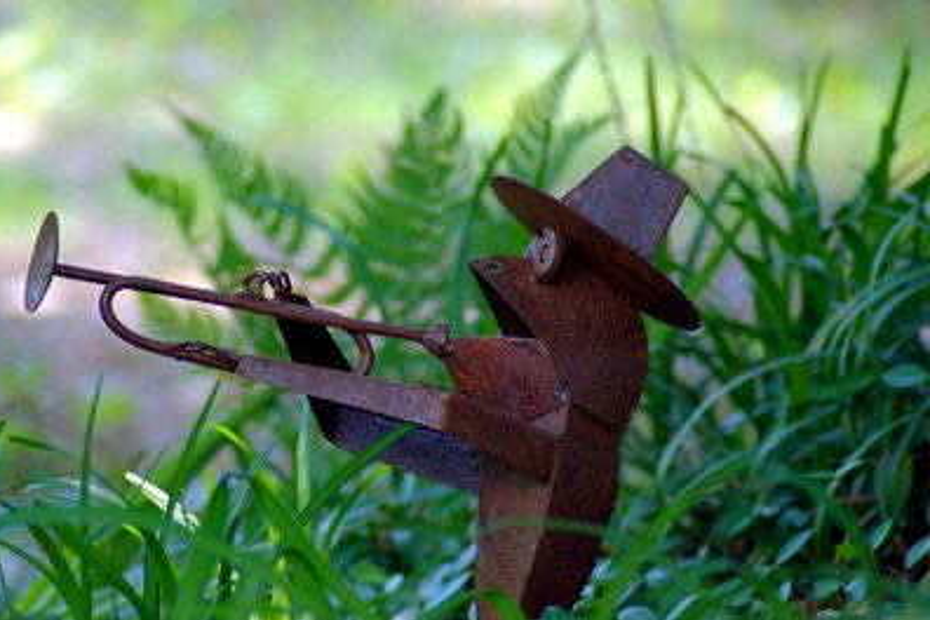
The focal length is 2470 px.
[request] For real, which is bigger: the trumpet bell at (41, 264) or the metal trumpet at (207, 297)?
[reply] the metal trumpet
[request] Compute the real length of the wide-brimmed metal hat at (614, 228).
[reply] roughly 116 millimetres
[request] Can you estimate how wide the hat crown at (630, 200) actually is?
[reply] roughly 46 millimetres
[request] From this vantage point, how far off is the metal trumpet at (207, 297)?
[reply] roughly 1128 millimetres
